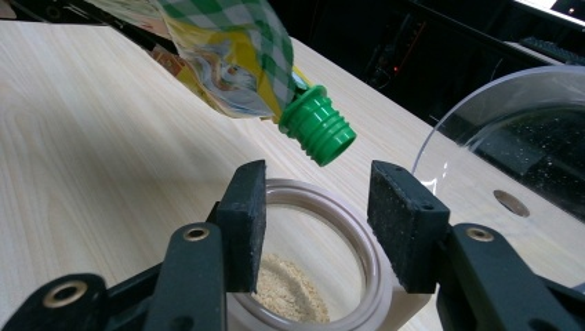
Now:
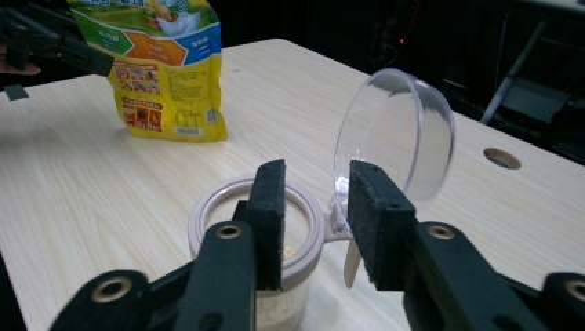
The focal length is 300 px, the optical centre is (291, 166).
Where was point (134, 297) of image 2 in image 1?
on the gripper
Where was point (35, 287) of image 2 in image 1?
out of view
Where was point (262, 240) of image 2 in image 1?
on the gripper
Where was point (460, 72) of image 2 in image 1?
[445, 110]
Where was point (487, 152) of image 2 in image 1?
[496, 194]
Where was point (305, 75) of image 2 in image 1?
[315, 78]
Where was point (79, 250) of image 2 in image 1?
[15, 240]
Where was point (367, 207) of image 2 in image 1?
on the gripper
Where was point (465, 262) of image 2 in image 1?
on the gripper
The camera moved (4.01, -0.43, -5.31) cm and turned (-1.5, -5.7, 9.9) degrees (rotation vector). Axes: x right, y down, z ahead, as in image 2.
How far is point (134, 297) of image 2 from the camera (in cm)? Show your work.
Same point in image 1: it moves with the camera, so can't triangulate
Estimated depth: about 5.7 cm
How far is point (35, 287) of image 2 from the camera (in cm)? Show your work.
Same point in image 1: out of view, so can't triangulate
Estimated depth: about 22.1 cm
